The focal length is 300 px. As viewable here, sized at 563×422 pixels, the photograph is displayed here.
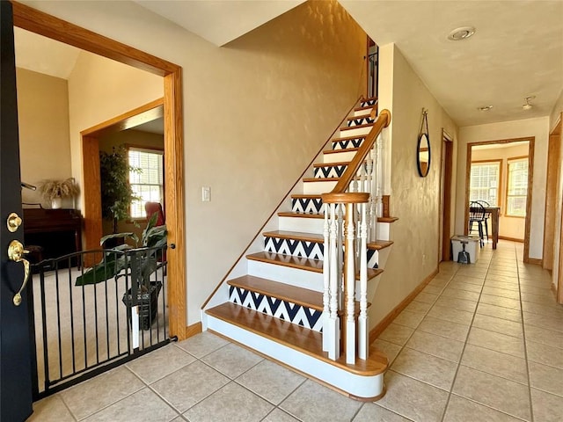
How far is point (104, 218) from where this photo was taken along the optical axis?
5.11m

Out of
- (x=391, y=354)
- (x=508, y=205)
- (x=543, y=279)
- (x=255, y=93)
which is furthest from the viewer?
(x=508, y=205)

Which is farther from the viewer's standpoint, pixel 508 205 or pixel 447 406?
pixel 508 205

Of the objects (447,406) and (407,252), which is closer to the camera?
(447,406)

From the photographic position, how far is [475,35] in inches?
89.8

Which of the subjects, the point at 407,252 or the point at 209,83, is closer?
the point at 209,83

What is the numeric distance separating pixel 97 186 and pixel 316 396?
4.61 meters

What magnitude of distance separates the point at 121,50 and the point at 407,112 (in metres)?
2.45

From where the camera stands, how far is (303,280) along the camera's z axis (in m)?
2.42

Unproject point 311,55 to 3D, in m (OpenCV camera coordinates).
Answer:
(0.39, -1.97, 3.78)

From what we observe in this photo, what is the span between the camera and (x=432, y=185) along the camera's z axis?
3.93m

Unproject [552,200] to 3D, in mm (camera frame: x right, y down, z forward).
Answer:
(4099, -153, 4512)

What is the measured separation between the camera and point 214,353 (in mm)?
2154

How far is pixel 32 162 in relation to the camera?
4.49 m

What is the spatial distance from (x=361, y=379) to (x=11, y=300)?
5.96ft

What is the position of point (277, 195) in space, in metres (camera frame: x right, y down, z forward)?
(-0.04, -0.17, 3.23)

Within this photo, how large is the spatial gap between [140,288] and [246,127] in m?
1.67

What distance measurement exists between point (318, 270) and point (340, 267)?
1.72ft

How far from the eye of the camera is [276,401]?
1667mm

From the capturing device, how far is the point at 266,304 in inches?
93.7

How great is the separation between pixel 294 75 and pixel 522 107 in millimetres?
3377

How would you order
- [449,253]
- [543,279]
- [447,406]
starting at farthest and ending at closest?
[449,253] > [543,279] > [447,406]

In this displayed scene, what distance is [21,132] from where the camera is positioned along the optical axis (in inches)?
172
